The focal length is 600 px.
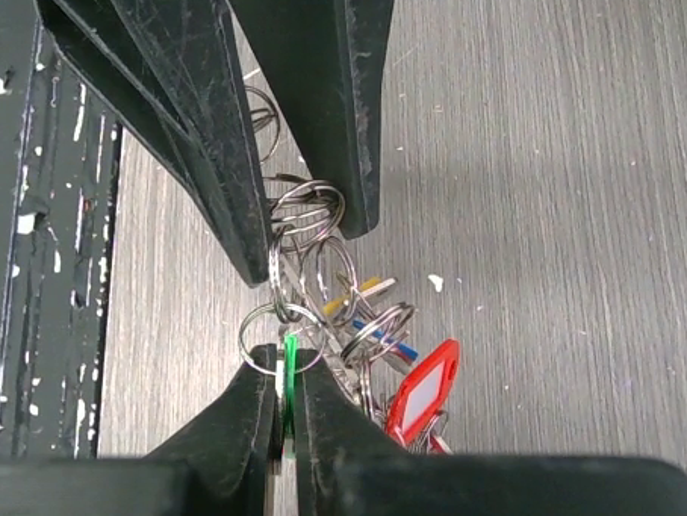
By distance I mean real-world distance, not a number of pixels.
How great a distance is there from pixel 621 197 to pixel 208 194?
0.933ft

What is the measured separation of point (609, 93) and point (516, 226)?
100 mm

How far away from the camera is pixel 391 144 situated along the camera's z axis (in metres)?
0.362

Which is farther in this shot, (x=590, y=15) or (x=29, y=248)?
(x=590, y=15)

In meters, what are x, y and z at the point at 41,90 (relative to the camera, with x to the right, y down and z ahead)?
(-0.197, -0.110, 0.377)

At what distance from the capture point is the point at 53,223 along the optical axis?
355 millimetres

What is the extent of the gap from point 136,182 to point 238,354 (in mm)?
125

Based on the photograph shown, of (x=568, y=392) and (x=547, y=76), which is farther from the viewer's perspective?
(x=547, y=76)

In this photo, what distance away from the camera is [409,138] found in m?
0.363

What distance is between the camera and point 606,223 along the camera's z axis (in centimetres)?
34.7

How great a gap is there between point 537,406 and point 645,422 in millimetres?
55

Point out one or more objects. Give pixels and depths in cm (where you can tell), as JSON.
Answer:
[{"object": "green key", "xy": [291, 360], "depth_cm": 12.5}, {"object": "red tag", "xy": [421, 392]}]

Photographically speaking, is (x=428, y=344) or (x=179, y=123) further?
(x=428, y=344)

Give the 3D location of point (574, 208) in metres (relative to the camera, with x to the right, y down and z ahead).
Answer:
(0.130, -0.028, 0.349)

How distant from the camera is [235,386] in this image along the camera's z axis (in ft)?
0.366

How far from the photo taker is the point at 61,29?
5.33 inches

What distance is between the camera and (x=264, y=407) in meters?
0.103

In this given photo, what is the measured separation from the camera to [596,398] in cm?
32.3
